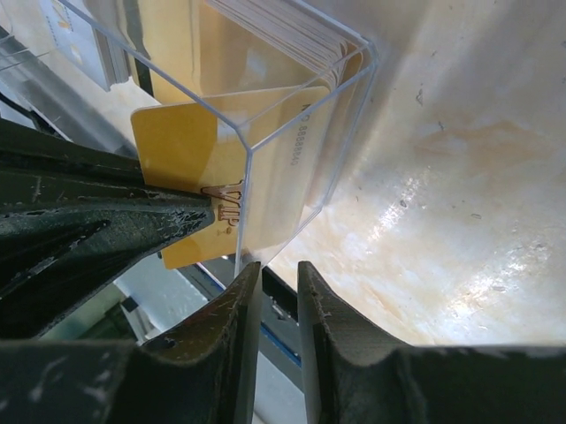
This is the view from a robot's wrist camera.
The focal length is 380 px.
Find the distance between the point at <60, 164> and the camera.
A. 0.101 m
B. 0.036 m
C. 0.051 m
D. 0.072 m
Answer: A
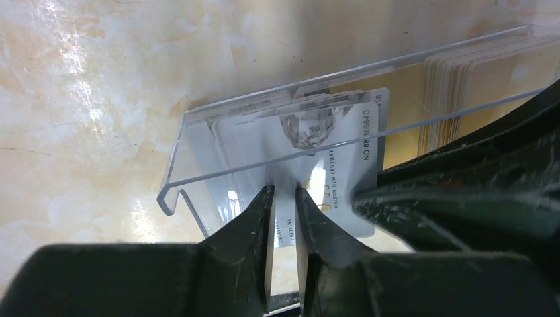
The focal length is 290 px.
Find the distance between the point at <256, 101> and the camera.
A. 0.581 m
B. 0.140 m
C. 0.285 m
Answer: B
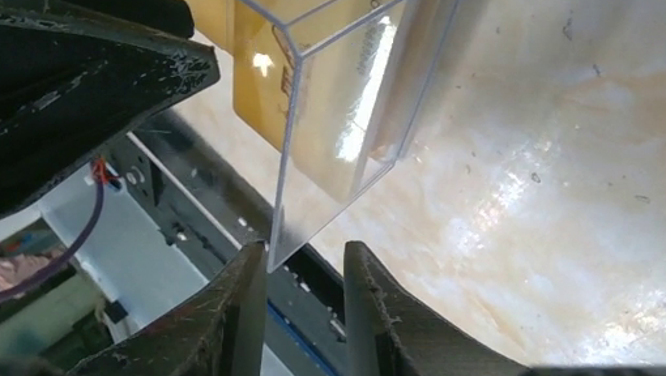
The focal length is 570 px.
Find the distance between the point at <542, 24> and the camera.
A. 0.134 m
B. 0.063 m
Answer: A
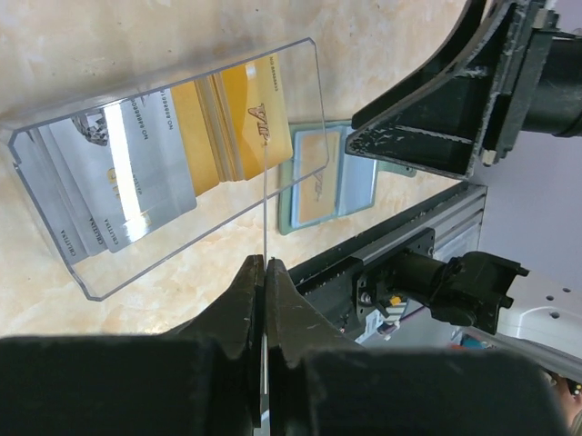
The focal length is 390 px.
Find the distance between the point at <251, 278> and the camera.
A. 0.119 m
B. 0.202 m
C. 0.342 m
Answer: A
